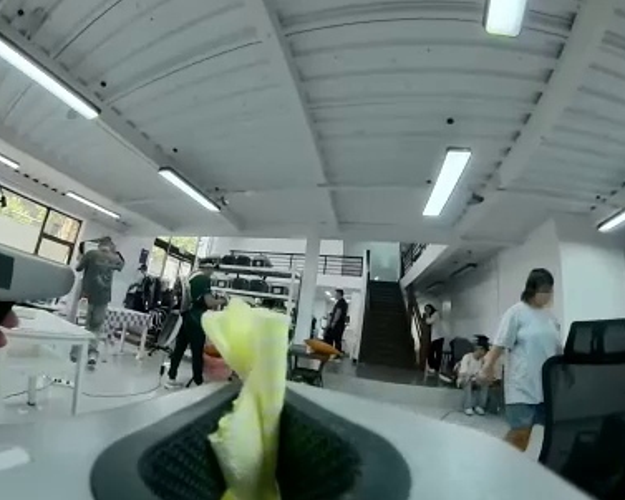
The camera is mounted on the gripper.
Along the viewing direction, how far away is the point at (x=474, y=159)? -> 2.485 m
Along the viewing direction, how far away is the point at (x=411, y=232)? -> 4.303 m
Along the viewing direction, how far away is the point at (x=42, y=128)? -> 1.856 m
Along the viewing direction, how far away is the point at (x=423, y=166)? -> 2.732 m
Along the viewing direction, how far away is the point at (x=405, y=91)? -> 1.832 m
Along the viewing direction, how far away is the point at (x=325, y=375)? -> 3.888 m
